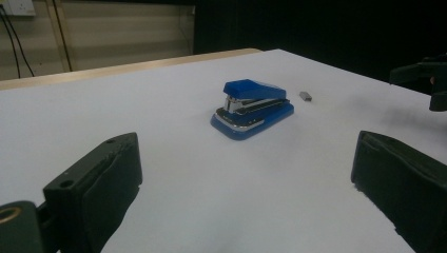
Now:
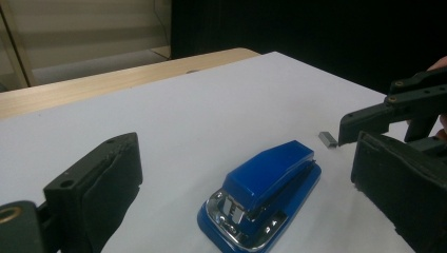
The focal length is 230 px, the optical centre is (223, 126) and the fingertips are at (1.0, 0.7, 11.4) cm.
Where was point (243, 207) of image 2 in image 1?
[233, 99]
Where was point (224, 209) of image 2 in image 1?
[224, 108]
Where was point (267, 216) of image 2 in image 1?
[250, 117]
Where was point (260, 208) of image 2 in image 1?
[246, 108]
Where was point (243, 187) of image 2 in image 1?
[233, 87]
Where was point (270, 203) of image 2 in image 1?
[253, 110]
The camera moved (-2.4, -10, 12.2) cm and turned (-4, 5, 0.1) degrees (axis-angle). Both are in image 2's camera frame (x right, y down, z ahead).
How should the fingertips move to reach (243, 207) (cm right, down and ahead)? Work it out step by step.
Same point in image 1: (233, 99)
Lens distortion: small
Corrected for the turn = (233, 99) rotated by (4, -5, -0.1) degrees = (213, 83)
Parallax in y = 83 - 207 = -124 px
Pixels from centre = 83 - 126 = -43 px
Depth = (focal length · move down - pixels from centre · move ahead) / parallax = (230 · (-10) - (-43) · 12.2) / (-124) = (-2300 - (-524.6)) / (-124) = -1775.4 / (-124) = 14.3 cm
Right of the camera = (x - centre x) · depth / focal length = (243 - 223) · 14.3 / 230 = 1.2 cm
Down from the camera = (y - centre y) · depth / focal length = (207 - 126) · 14.3 / 230 = 5.0 cm
Offset = (right, down, depth) - fingertips = (1.2, 5.0, 14.3) - (1.0, 0.7, 11.4) = (0.2, 4.3, 2.9) cm
Is that point where the fingertips would close? no
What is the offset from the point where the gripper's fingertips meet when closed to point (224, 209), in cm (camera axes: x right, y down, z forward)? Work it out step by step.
Same point in image 1: (224, 108)
Lens distortion: small
Corrected for the turn = (224, 108) rotated by (4, -5, -0.1) degrees = (204, 92)
Parallax in y = 92 - 209 = -117 px
Pixels from centre = 92 - 126 = -34 px
Depth = (focal length · move down - pixels from centre · move ahead) / parallax = (230 · (-10) - (-34) · 12.2) / (-117) = (-2300 - (-414.8)) / (-117) = -1885.2 / (-117) = 16.1 cm
Right of the camera = (x - centre x) · depth / focal length = (224 - 223) · 16.1 / 230 = 0.1 cm
Down from the camera = (y - centre y) · depth / focal length = (209 - 126) · 16.1 / 230 = 5.8 cm
Offset = (right, down, depth) - fingertips = (0.1, 5.8, 16.1) - (1.0, 0.7, 11.4) = (-0.9, 5.1, 4.7) cm
Is that point where the fingertips would close? no
